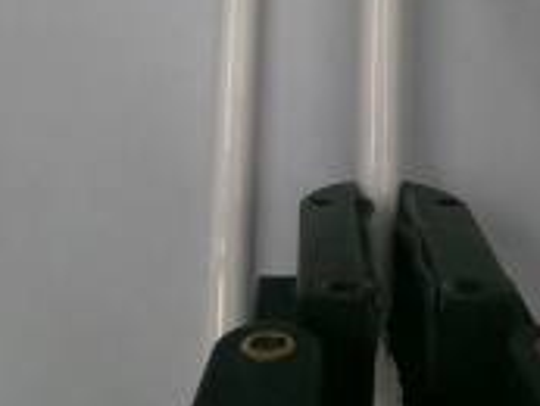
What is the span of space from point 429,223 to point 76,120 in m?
0.069

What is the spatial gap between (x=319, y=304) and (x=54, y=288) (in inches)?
2.70

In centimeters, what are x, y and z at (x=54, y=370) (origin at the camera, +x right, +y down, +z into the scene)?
(-3.9, 3.0, 12.5)

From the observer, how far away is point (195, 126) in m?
0.120

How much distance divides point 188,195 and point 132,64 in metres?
0.025

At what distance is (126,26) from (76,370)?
0.204ft

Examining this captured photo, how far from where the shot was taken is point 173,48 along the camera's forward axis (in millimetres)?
120

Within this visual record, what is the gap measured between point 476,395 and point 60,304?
8.0cm

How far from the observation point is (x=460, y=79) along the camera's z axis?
4.44 inches

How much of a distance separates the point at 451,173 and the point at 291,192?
27mm

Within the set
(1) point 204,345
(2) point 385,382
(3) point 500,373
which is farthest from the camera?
(1) point 204,345

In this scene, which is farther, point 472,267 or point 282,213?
point 282,213

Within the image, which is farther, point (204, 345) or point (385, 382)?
point (204, 345)

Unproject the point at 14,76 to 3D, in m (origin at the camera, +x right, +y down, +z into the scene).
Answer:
(-0.046, -0.023, 0.124)

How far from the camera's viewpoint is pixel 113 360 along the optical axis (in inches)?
4.87

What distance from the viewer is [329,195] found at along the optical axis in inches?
3.66

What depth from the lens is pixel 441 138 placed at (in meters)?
0.113

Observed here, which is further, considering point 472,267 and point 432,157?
point 432,157

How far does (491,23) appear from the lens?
11.2 centimetres

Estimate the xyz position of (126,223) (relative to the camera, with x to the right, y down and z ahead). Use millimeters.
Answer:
(-25, 4, 122)

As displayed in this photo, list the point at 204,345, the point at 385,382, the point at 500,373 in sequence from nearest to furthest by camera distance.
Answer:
the point at 500,373 < the point at 385,382 < the point at 204,345

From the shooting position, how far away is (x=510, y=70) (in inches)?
4.39

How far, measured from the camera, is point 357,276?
0.074m
